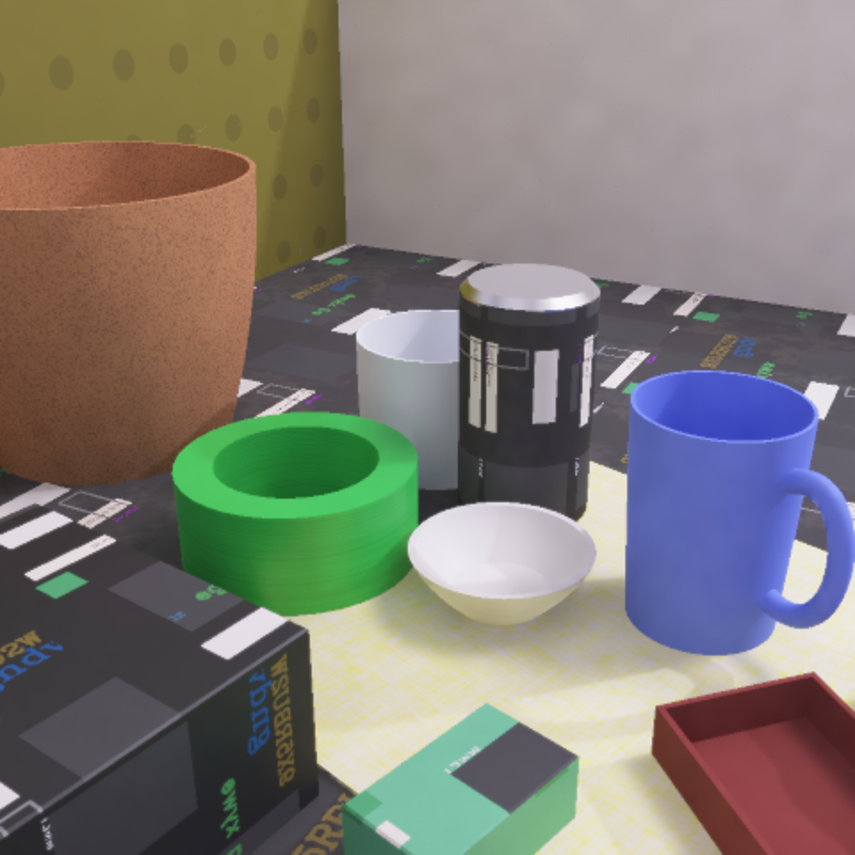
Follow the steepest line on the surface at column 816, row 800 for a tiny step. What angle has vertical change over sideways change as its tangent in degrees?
approximately 0°

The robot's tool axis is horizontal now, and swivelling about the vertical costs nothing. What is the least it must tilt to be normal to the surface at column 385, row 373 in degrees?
approximately 0°

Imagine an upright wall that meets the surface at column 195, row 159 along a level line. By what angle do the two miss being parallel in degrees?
approximately 2°

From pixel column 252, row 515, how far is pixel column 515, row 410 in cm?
approximately 13.0 centimetres

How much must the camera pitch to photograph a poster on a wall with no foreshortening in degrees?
approximately 24°

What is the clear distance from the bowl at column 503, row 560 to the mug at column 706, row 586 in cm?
approximately 1.3 centimetres

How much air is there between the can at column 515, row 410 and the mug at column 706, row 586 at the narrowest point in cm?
approximately 4.7 centimetres

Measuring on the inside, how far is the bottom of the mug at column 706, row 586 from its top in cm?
approximately 9.4 centimetres

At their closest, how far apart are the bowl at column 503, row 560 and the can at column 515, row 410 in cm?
approximately 0.8 centimetres

